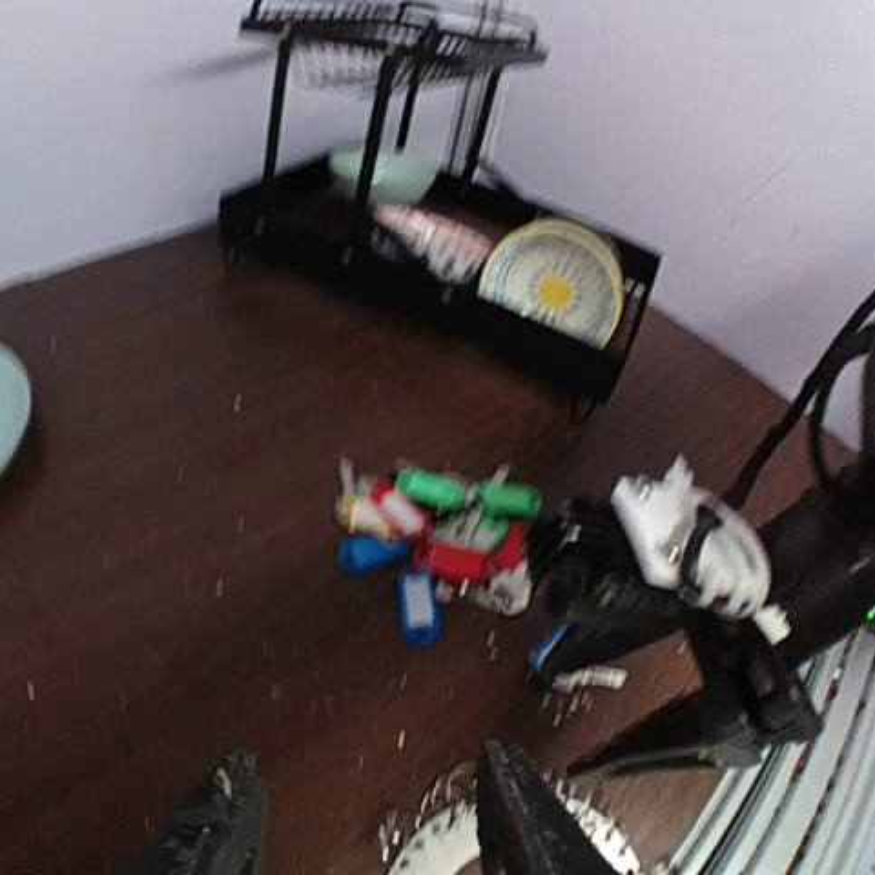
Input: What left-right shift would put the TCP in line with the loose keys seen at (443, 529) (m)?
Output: 0.044 right
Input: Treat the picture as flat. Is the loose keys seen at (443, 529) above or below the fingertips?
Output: above
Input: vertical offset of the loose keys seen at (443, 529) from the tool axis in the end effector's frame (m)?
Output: 0.119 down
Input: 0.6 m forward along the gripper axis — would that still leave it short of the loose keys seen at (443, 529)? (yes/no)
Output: no
